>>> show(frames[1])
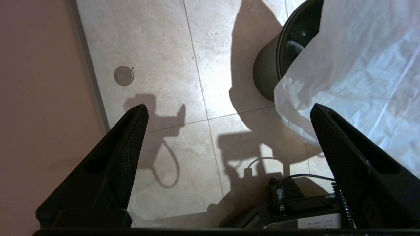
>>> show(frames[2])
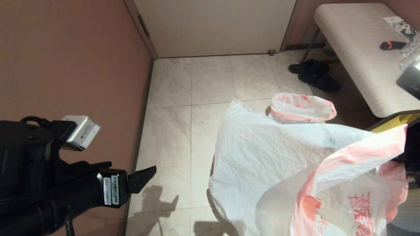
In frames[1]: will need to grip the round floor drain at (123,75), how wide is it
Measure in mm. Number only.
61
